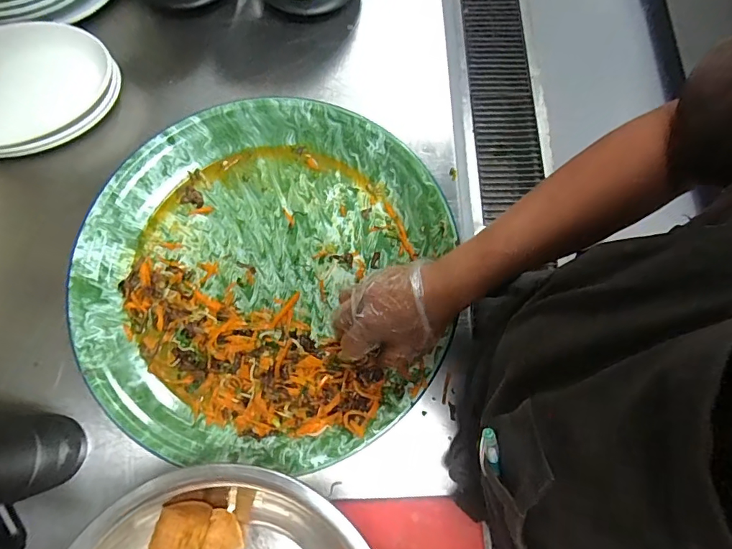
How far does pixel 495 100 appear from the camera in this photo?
1623 millimetres

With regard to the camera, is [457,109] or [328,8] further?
[457,109]

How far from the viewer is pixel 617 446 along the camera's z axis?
0.680 ft

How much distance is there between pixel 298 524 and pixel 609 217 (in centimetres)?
41.8

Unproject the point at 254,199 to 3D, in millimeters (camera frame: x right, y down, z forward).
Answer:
(-143, -96, 564)

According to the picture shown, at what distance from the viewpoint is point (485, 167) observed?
156.5 centimetres

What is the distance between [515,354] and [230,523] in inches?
12.31

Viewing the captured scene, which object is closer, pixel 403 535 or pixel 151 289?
pixel 403 535

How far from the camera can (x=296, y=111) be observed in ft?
1.863

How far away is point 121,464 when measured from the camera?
19.56 inches

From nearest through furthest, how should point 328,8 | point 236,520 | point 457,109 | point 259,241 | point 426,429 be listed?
point 236,520, point 426,429, point 259,241, point 328,8, point 457,109

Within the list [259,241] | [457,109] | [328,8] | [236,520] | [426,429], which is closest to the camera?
[236,520]

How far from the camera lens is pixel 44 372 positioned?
0.520 metres

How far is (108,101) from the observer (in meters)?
0.605

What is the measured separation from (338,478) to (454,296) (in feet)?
0.789

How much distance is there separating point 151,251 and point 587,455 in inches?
20.20

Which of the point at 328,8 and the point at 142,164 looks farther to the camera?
the point at 328,8

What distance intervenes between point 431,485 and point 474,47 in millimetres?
1655

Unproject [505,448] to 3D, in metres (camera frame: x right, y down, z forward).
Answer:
(0.092, 0.115, 0.298)

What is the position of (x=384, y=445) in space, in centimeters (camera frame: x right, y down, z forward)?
(2.0, 19.0, 49.6)

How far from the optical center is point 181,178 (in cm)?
57.7

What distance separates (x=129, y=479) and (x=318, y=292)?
293 mm

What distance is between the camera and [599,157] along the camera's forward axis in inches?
15.66
